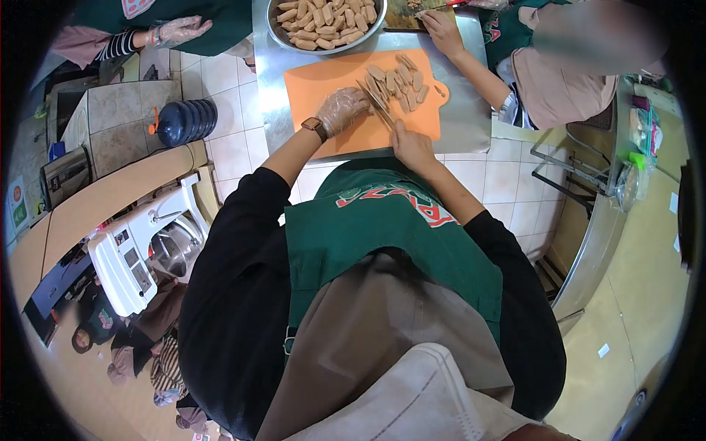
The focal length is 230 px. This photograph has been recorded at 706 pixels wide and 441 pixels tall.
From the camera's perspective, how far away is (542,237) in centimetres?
142.4

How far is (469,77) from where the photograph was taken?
392 millimetres

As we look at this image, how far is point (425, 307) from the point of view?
0.16m

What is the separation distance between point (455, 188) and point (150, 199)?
1513 mm

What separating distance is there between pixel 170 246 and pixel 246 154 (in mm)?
939

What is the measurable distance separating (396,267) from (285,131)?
454mm

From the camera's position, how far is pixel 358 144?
1.691 ft

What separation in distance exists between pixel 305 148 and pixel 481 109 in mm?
449

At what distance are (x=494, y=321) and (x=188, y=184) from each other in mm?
1603

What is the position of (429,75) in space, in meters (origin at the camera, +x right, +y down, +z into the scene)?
(0.179, -0.331, 0.426)

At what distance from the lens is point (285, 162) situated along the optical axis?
36.9cm

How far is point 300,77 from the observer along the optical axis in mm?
454

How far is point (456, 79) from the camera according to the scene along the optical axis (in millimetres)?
431

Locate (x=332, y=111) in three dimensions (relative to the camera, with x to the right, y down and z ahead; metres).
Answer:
(-0.039, -0.208, 0.406)

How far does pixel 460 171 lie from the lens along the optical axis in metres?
1.24

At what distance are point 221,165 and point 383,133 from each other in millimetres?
1260

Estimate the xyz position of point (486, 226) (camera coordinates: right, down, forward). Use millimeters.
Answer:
(241, 16, 356)

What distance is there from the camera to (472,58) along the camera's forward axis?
350 mm
